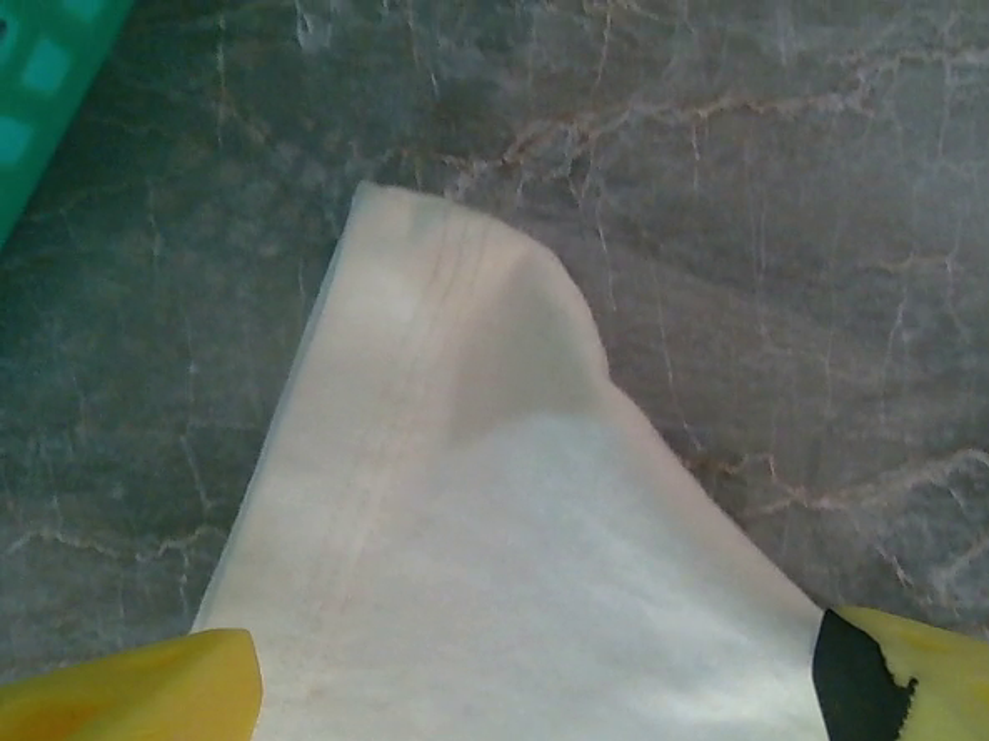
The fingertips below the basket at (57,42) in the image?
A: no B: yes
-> B
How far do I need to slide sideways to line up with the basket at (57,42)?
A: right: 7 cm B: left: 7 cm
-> B
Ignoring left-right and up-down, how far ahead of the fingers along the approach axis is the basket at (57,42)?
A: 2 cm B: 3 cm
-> B
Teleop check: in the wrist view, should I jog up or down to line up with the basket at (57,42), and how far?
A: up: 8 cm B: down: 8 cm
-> A
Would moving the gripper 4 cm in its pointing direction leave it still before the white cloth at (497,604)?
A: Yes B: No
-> B
